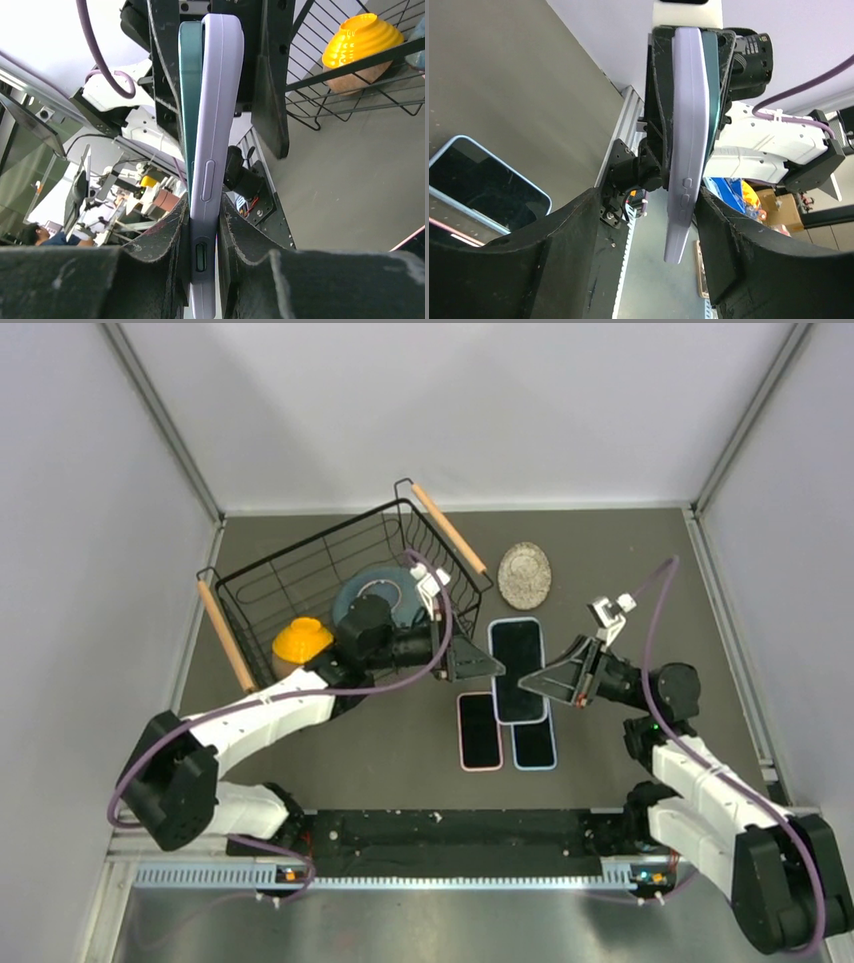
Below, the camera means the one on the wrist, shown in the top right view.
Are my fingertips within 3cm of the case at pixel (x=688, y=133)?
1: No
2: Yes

1

